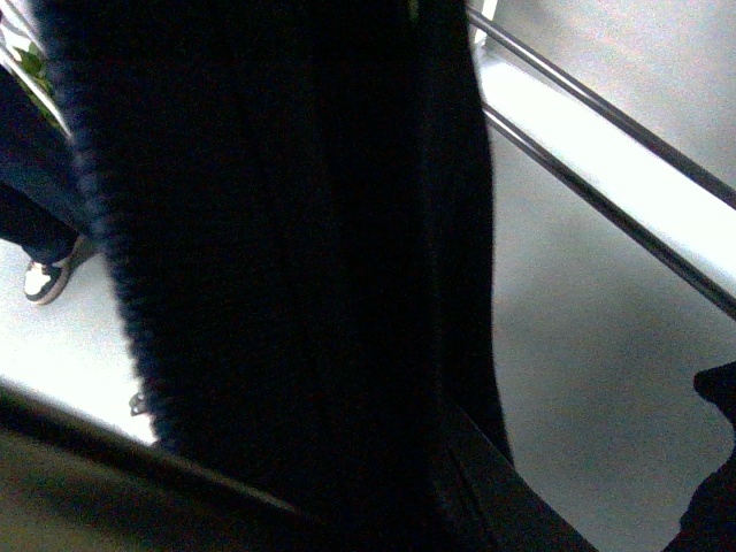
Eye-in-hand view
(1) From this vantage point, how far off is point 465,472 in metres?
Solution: 0.066 m.
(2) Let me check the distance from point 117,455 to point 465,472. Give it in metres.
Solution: 0.052 m.
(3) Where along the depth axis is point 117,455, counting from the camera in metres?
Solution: 0.069 m.
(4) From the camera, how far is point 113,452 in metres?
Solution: 0.069 m.
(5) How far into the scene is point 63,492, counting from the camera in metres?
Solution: 0.063 m.
